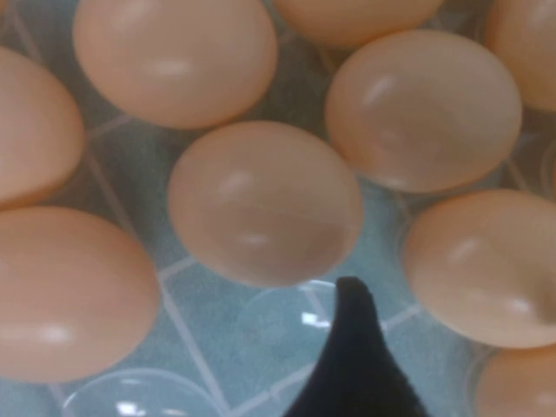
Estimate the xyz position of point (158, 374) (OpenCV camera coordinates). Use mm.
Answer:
(-35, 49, 162)

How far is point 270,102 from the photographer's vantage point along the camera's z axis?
171 millimetres

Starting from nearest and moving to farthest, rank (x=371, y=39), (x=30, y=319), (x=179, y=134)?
(x=30, y=319)
(x=371, y=39)
(x=179, y=134)

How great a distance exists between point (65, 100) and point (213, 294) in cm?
7.1

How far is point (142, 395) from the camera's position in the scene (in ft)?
0.53

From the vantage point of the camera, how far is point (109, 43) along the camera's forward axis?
129 mm

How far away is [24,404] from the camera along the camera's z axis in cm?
15.7

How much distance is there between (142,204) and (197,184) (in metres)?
0.04

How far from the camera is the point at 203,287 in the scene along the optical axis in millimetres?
165

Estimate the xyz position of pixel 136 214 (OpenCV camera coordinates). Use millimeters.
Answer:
(-42, 0, 165)

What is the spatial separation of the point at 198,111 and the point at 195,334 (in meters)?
0.07

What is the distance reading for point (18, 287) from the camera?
0.12 meters

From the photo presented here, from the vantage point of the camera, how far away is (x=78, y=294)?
0.406 ft

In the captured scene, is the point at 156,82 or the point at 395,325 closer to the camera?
the point at 156,82

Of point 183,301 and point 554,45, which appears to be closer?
point 554,45

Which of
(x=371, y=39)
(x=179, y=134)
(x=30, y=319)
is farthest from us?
(x=179, y=134)

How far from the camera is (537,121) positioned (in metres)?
0.18

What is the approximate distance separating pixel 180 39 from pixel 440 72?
6.5 cm

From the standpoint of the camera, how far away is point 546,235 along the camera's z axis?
13.4 centimetres

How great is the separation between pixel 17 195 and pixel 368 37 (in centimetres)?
10.1

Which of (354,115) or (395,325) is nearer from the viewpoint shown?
(354,115)

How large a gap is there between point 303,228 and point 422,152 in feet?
0.12

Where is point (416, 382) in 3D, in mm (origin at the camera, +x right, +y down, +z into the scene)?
(47, 54, 170)
